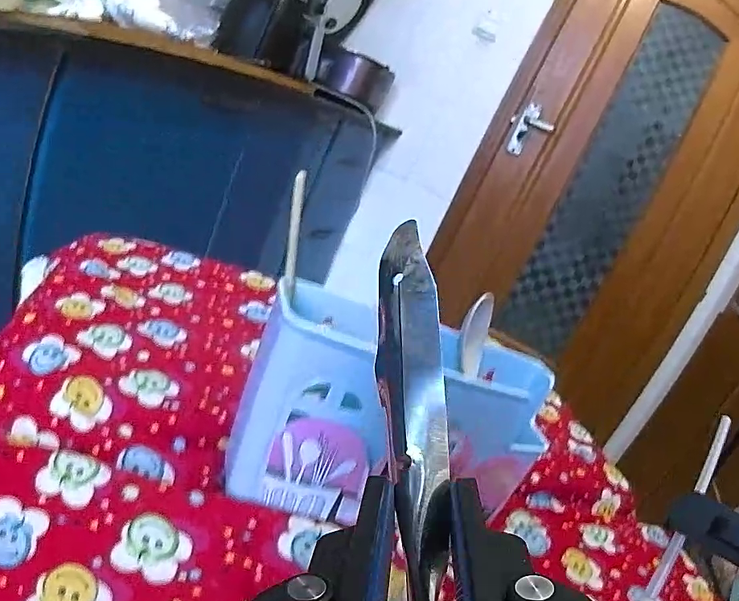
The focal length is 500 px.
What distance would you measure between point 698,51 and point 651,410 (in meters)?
1.21

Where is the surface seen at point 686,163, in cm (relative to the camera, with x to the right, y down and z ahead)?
(97.5, -46.7, 129.7)

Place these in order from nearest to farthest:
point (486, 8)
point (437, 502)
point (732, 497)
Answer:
1. point (437, 502)
2. point (732, 497)
3. point (486, 8)

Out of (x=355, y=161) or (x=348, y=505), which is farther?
(x=355, y=161)

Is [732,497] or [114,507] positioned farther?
[732,497]

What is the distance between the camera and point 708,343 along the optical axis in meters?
1.24

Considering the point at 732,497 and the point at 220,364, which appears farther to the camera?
the point at 732,497

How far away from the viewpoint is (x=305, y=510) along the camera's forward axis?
10.32 inches

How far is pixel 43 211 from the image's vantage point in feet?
1.83

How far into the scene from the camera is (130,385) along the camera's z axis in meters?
0.30

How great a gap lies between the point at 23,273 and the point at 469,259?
133.6 centimetres

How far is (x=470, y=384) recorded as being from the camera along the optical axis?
0.25 metres

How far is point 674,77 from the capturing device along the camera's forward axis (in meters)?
1.25

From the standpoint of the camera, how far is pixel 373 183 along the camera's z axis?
1.67 meters

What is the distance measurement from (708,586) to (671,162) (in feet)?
4.54

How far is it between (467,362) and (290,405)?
0.12 meters

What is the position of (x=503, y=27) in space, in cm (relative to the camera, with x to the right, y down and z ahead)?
(40.7, -91.0, 141.5)

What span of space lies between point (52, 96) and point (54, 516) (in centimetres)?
51.8

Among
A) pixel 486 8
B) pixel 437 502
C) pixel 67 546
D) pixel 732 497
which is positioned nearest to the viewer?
pixel 437 502

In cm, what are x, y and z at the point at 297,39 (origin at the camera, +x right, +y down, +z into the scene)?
(-19.8, -67.0, 113.8)

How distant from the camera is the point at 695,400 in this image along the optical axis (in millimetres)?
1188

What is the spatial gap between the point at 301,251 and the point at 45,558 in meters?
1.32

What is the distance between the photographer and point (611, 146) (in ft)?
4.49
